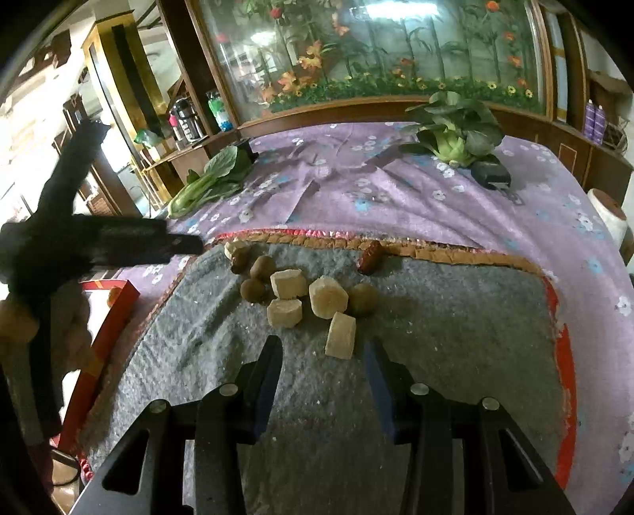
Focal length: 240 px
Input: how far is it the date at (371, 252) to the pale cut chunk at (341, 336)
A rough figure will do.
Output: around 0.08 m
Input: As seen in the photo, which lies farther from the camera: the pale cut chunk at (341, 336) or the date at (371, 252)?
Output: the date
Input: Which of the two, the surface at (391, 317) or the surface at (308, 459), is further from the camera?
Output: the surface at (391, 317)
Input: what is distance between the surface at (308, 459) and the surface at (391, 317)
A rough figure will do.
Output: around 0.12 m
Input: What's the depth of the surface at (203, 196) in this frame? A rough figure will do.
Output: around 0.43 m
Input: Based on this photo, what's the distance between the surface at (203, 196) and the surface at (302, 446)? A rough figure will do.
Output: around 0.46 m
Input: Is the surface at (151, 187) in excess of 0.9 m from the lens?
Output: yes
